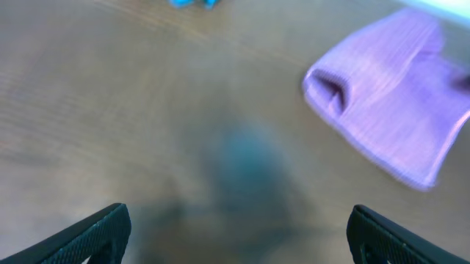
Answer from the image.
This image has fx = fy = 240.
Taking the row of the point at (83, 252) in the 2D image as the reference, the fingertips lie above it.
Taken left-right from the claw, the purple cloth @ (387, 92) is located 190 mm to the right.
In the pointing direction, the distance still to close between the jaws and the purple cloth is 219 mm.
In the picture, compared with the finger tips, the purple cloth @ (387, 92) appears higher.
